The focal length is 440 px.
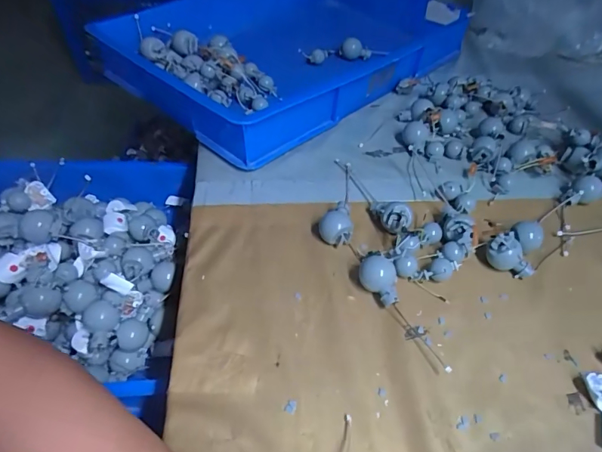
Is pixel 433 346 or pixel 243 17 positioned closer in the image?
pixel 433 346

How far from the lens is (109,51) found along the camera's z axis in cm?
73.1

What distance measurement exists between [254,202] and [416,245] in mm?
210

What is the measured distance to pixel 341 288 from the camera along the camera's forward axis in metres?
0.45

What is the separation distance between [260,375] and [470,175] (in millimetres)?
388

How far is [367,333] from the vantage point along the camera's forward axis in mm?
415

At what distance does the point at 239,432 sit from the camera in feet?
1.15

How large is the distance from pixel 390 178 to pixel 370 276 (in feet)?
0.64

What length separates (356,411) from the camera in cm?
36.1

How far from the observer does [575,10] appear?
0.97m

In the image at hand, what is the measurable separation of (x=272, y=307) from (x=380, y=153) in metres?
0.30

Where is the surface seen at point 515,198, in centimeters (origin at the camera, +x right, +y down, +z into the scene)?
(28.8, -3.7, 56.7)

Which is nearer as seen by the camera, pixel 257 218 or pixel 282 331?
pixel 282 331

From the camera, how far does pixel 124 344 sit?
1.702 ft

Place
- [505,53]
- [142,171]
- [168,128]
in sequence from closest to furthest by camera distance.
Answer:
[142,171] < [505,53] < [168,128]

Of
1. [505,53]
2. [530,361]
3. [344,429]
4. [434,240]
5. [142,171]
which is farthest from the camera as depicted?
[505,53]

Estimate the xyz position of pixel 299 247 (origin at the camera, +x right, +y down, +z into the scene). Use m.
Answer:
(-0.001, 0.024, 0.500)

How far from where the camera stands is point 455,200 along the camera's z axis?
0.54 meters

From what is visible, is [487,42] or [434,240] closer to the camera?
[434,240]

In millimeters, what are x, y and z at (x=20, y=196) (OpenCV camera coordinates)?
(-355, -37, 591)

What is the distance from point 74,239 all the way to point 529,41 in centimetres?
105.0

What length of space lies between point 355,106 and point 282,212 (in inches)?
11.04

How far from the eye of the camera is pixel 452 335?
41.5cm
